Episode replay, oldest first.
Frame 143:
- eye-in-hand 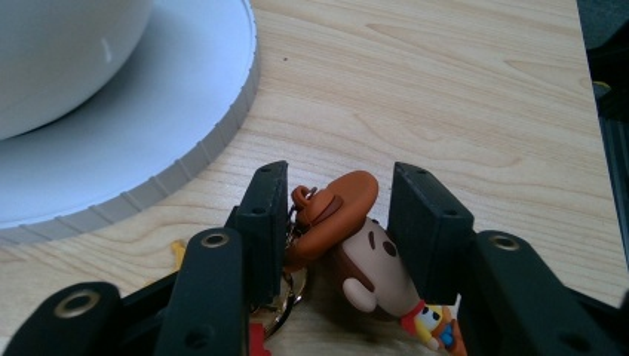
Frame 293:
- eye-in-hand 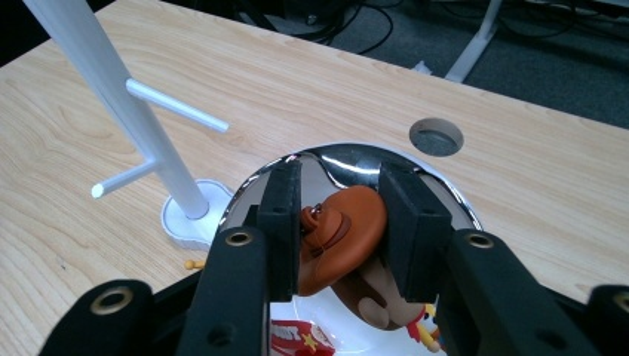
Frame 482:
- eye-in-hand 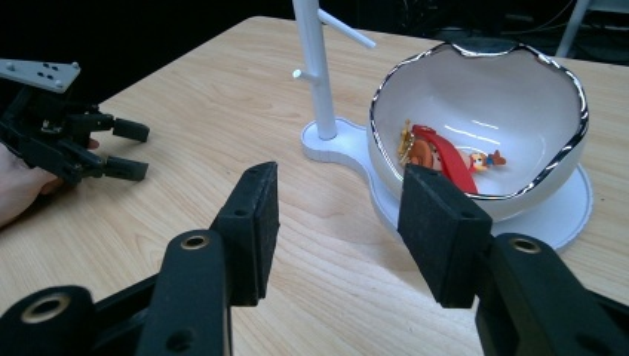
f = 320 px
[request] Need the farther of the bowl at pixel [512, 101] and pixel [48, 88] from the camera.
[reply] pixel [48, 88]
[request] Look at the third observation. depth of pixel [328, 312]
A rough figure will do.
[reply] 0.23m
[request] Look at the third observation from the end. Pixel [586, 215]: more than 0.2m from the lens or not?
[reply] nope
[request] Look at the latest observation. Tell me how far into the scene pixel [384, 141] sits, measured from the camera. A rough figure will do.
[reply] 0.25m
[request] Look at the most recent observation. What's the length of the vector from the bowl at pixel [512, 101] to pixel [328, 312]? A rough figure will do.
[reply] 0.21m
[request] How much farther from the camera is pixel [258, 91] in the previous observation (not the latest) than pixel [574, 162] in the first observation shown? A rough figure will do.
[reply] 0.22m
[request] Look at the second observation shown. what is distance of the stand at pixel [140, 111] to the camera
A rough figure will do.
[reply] 0.17m
